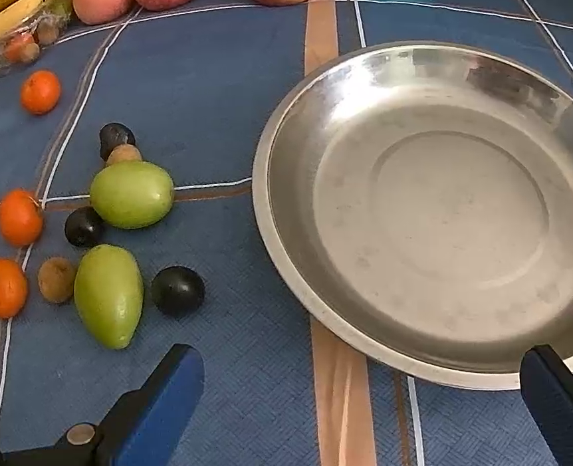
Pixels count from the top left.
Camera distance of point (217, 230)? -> 8.9in.
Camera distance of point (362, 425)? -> 6.5in.
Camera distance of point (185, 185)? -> 9.6in.
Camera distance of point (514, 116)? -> 9.6in.
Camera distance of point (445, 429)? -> 6.2in.
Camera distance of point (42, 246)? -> 9.2in.
